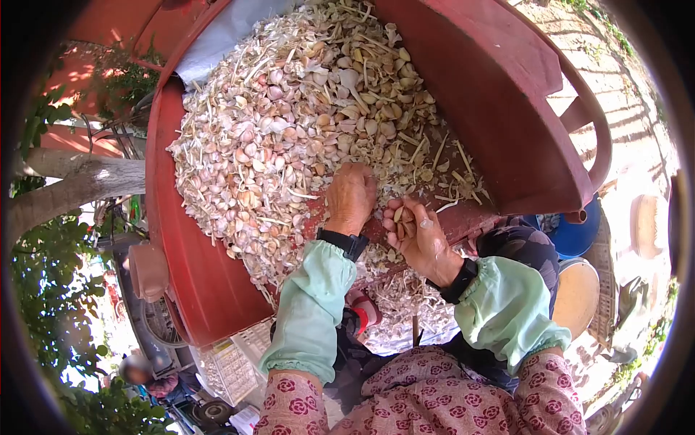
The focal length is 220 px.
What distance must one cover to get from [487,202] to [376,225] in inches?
7.99

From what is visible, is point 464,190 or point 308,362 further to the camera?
point 464,190

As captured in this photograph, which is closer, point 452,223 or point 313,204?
point 452,223

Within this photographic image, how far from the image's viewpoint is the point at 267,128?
0.36m

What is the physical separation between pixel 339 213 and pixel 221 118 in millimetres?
270

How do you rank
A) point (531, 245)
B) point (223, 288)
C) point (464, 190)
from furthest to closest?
point (223, 288) → point (464, 190) → point (531, 245)

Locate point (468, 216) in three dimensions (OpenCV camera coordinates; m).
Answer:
(0.204, -0.017, 0.333)

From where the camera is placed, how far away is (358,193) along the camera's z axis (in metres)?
0.34

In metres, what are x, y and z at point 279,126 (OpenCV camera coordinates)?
(-0.119, -0.176, 0.357)

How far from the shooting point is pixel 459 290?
10.43 inches

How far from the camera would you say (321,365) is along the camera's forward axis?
0.26 metres

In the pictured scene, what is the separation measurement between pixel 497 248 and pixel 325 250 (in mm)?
287

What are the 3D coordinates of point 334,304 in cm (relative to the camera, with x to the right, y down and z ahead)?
(-1.6, 10.7, 29.3)

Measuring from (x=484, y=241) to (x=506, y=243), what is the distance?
0.494ft

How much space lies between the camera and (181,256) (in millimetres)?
365

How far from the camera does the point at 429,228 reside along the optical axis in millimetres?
280

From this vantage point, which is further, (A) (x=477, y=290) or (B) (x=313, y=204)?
(B) (x=313, y=204)

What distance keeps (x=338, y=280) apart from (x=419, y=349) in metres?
0.29

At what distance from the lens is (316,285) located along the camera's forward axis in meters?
0.28

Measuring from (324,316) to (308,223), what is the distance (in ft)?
0.74

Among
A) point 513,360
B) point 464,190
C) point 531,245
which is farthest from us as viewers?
point 464,190

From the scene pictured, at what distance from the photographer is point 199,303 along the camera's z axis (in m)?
0.36

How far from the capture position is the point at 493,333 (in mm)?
234
